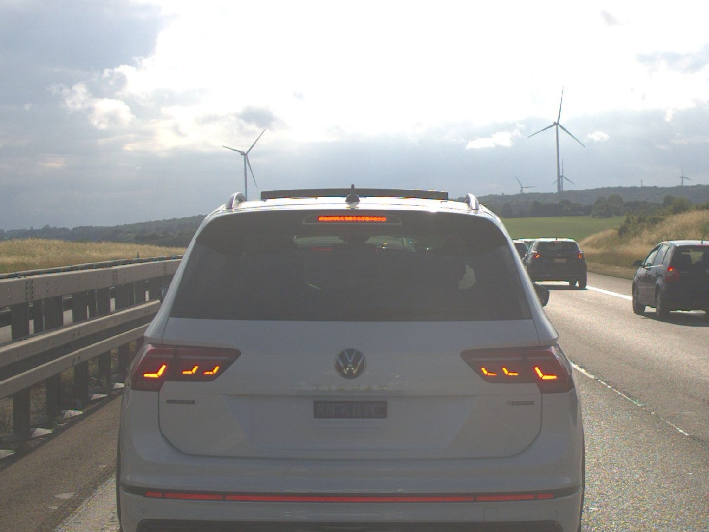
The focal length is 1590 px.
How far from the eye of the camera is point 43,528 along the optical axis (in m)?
8.18

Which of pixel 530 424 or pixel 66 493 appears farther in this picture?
pixel 66 493

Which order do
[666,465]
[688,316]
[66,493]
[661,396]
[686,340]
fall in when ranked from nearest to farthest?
[66,493] → [666,465] → [661,396] → [686,340] → [688,316]

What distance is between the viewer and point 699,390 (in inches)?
605

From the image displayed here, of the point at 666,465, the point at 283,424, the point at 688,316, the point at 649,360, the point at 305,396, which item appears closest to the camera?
the point at 283,424

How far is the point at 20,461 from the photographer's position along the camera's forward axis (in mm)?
11172

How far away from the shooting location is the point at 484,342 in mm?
5618

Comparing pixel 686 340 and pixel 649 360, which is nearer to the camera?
pixel 649 360

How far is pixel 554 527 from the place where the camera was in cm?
558

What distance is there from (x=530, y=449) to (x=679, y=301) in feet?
76.6

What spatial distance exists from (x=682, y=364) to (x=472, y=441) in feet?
43.4

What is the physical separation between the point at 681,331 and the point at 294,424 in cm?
2034

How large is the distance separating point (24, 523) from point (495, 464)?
140 inches

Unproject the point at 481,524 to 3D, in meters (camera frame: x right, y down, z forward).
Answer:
(0.44, 0.89, 5.52)

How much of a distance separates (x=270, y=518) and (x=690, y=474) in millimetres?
5015

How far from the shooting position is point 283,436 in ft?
18.3

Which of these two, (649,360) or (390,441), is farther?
(649,360)

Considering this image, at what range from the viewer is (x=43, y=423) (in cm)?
1398

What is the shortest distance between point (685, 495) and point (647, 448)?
6.67 ft

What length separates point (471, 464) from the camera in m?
5.60

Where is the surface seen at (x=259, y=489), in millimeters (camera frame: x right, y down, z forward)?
(-346, 807, 5791)

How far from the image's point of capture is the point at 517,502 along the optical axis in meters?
5.53

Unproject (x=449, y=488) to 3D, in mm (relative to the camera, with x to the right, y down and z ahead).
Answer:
(330, 768, 5539)
